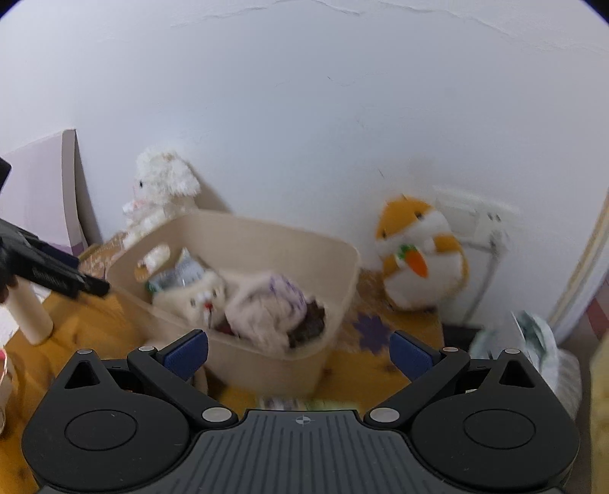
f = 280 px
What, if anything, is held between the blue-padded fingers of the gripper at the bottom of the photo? nothing
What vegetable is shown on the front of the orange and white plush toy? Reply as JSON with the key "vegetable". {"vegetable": "carrot"}
Q: distance between the orange hamster plush at 419,251 and the surface at 308,375? 23.3 cm
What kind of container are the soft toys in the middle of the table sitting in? a beige open bin
